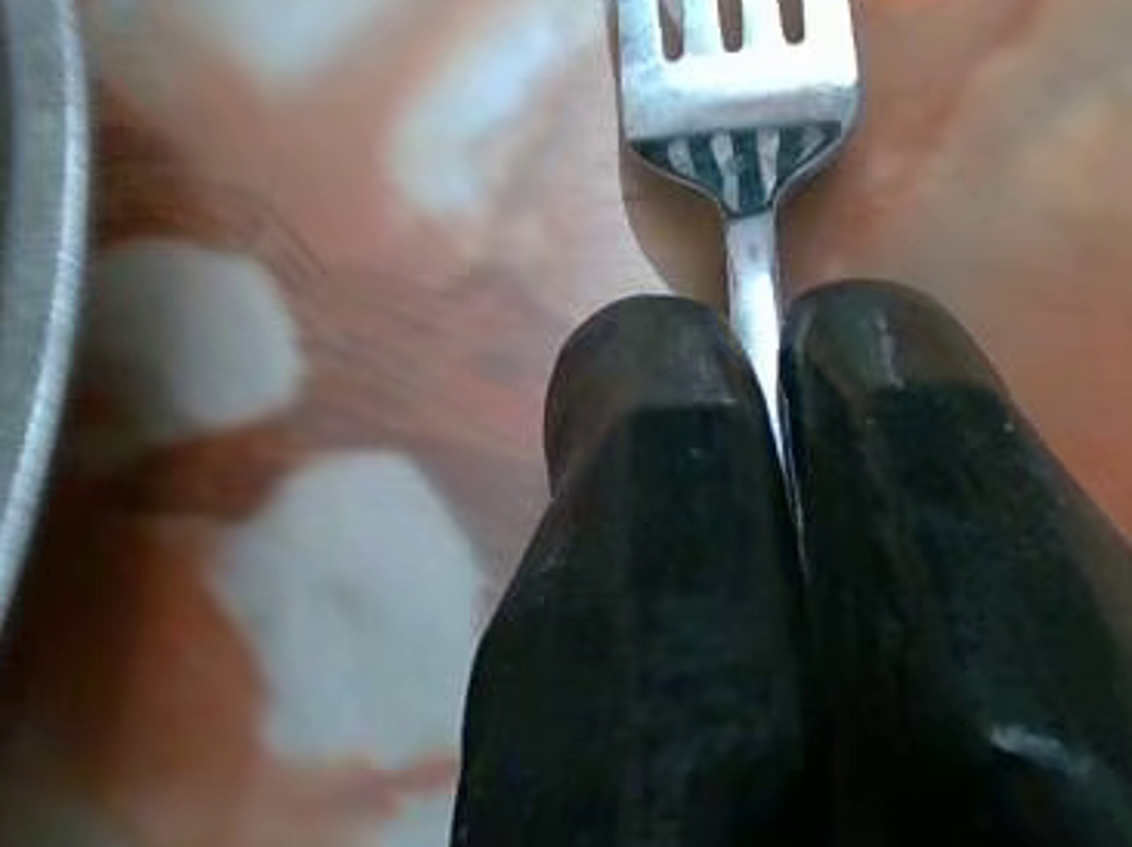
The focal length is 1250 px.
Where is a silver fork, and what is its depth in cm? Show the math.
Position in the image: (743, 122)
Edge pixels: (618, 85), (859, 73)
Size in pixels = √((859 - 618)² + (85 - 73)²) = 241 px
Real size ≈ 2.5 cm
Distance = focal length × real size / size in pixels = 1250 × 2.5 / 241 = 13.0 cm
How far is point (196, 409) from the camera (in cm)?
11.4
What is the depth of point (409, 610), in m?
0.105
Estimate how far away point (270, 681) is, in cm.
10.2
